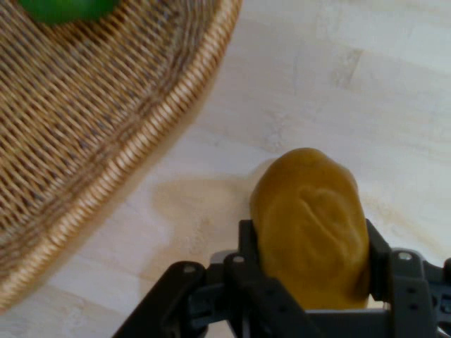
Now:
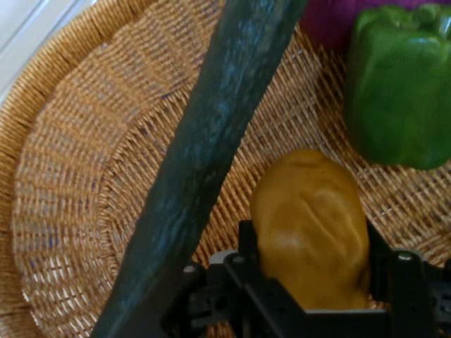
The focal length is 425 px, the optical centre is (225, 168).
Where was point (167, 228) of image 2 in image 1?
out of view
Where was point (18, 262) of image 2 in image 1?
out of view
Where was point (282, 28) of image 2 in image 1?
out of view
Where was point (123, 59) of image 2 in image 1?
out of view
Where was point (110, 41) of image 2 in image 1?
out of view
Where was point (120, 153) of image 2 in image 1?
out of view
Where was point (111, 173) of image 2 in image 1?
out of view
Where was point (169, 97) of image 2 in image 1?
out of view
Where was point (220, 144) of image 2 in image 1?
out of view
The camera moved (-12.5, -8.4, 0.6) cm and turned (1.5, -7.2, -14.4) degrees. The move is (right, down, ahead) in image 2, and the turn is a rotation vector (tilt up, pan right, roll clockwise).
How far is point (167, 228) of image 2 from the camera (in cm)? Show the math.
Match in image 1: out of view, so can't triangulate
Depth by eye ~ 21.5 cm
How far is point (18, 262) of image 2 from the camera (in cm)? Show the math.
Match in image 1: out of view, so can't triangulate
Depth by eye ~ 27.2 cm
